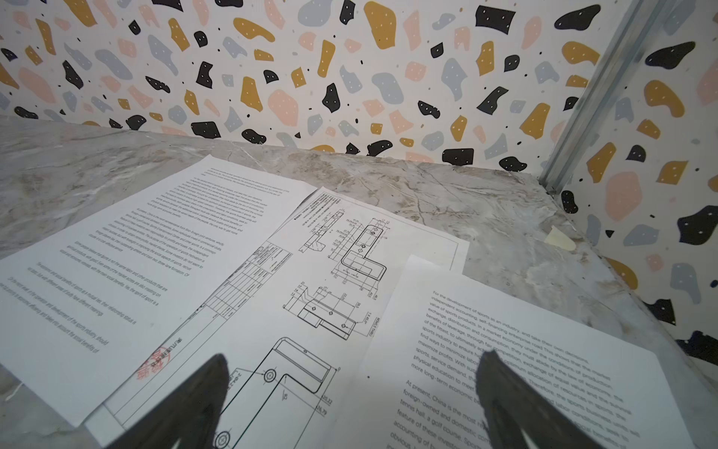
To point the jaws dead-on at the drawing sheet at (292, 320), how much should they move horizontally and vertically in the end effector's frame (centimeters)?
5.0 cm left / 7.8 cm down.

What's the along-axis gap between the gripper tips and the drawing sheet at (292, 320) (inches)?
Approximately 3.7 in.

